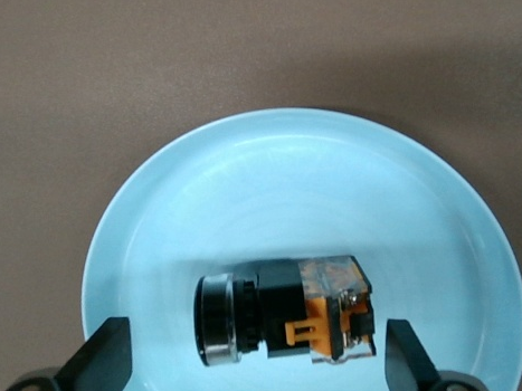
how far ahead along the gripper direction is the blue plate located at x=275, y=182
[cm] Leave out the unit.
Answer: 2.0
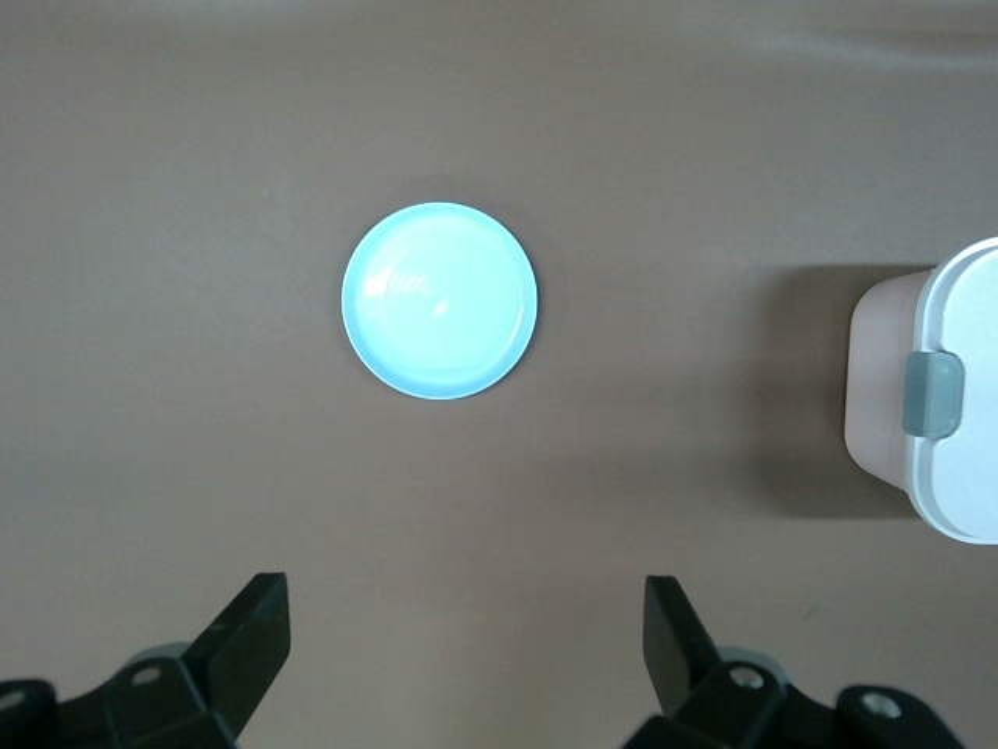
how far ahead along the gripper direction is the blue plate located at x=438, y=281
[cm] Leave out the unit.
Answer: 42.9
